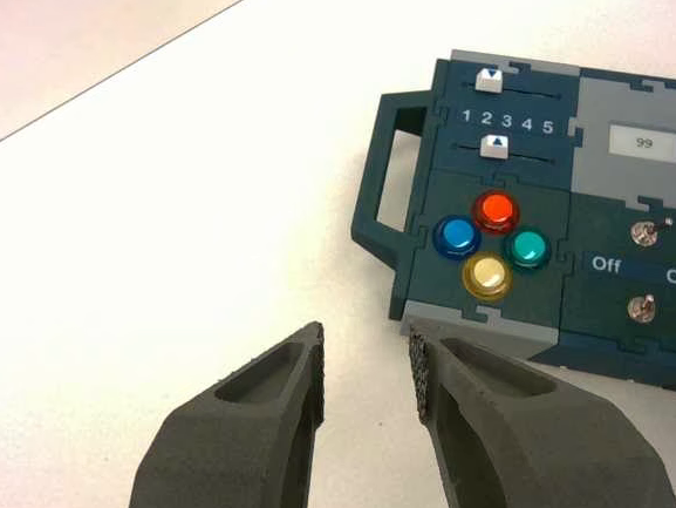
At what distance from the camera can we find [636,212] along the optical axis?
0.352m

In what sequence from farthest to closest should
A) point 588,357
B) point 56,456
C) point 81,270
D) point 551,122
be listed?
point 81,270, point 56,456, point 551,122, point 588,357

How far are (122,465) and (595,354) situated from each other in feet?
1.196

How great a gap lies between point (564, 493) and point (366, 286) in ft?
1.215

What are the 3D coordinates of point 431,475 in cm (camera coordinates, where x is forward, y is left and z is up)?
(38.7, -7.1, -16.9)

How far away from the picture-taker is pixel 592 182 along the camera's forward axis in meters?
0.362

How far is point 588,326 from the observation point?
0.329m

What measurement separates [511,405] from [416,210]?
28.7 cm

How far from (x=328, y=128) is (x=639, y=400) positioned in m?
0.353

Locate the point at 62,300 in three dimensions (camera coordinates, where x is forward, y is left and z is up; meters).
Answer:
(0.454, 0.249, -0.042)

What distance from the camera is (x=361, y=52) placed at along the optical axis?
0.521 m

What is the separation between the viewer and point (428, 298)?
34.2cm

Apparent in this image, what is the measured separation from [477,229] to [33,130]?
1.497ft

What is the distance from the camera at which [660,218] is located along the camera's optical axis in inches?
13.78

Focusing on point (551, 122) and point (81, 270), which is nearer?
point (551, 122)

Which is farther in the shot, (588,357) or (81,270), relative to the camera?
(81,270)

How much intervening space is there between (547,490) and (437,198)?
30.7 cm

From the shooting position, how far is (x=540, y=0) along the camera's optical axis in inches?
20.75

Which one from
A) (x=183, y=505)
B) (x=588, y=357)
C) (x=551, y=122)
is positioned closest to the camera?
(x=183, y=505)

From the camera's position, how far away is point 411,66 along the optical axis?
20.10 inches

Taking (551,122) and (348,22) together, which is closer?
(551,122)

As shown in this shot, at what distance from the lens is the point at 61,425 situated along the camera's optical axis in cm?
41.8

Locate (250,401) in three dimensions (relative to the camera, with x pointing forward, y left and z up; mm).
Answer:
(88, 15, -26)
